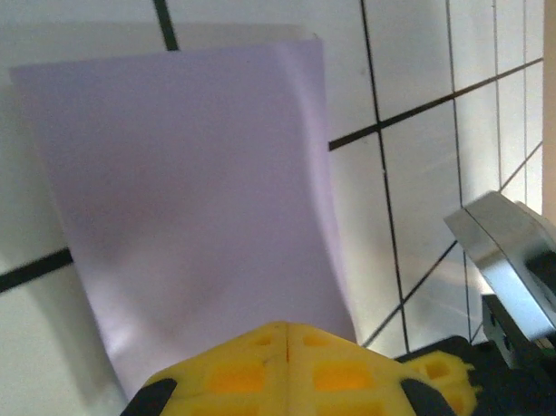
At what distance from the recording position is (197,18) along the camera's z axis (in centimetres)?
10.1

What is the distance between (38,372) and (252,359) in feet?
0.162

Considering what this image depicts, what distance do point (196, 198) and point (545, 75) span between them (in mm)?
568

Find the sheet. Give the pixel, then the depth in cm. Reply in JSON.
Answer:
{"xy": [188, 198], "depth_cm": 10.3}

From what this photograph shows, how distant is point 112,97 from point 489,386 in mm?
162

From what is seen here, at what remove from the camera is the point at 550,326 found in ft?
0.370

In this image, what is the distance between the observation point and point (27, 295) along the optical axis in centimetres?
7.7

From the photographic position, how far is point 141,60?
91 millimetres

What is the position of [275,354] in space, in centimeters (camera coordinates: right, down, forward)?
(-0.1, 3.0, 7.3)

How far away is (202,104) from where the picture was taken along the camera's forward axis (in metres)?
0.104

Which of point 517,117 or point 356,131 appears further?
point 517,117

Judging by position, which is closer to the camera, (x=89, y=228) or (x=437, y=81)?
(x=89, y=228)

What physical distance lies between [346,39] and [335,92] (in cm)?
2.4

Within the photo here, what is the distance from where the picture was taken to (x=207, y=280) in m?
0.109

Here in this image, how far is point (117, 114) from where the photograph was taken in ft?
0.287

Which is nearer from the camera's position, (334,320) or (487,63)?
(334,320)

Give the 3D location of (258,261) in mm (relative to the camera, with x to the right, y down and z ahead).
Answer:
(-7, 18, 123)

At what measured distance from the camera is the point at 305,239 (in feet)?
0.459
